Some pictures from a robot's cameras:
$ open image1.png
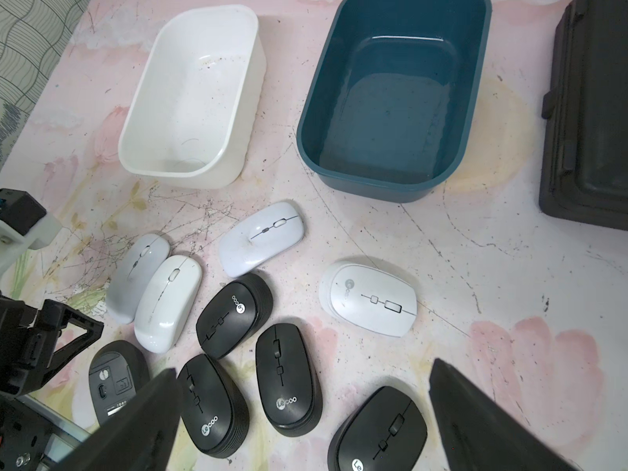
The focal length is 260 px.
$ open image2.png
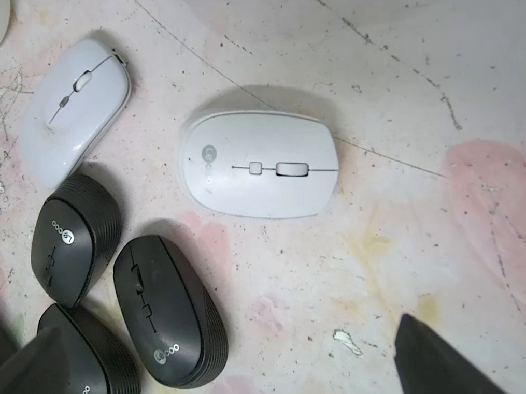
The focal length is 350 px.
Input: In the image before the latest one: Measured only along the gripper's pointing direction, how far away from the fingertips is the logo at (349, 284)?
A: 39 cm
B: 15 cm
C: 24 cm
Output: B
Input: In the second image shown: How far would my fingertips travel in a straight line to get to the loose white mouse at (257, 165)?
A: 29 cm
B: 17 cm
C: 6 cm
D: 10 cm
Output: D
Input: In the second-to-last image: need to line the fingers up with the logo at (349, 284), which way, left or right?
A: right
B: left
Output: A
